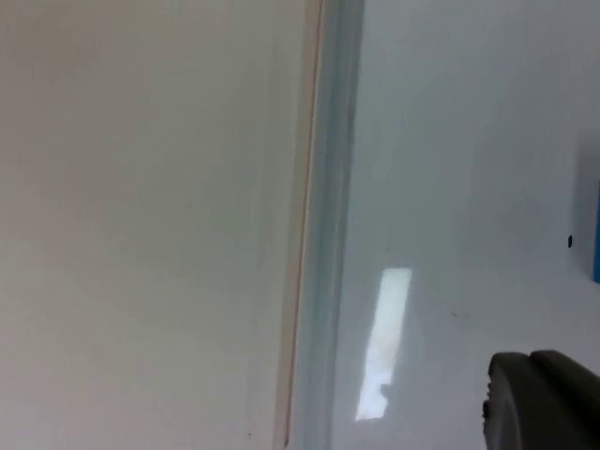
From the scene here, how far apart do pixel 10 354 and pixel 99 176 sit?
0.073 m

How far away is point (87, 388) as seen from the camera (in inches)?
8.63

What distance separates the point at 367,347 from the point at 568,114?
0.141 metres

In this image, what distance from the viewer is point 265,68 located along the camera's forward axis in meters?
0.235

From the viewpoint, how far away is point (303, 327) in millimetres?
238

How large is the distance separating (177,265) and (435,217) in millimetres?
112

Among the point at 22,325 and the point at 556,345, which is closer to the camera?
the point at 22,325

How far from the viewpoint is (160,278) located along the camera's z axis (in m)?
0.225

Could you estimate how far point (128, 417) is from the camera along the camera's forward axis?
22.3cm

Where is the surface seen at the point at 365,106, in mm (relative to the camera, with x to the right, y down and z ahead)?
(26, -55, 244)

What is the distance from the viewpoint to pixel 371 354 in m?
0.245

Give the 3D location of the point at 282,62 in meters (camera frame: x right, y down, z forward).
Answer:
(-0.009, -0.071, 0.236)

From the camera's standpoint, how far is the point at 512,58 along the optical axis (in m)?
0.259

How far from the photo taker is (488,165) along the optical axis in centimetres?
25.7

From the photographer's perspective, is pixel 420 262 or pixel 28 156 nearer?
pixel 28 156

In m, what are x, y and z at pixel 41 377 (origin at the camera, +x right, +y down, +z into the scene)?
(-0.097, 0.053, 0.215)

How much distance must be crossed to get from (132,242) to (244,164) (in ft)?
0.175

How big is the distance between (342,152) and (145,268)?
9.3 centimetres

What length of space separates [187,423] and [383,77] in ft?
0.536

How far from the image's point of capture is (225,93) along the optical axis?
231mm

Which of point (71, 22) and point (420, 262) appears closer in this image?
point (71, 22)
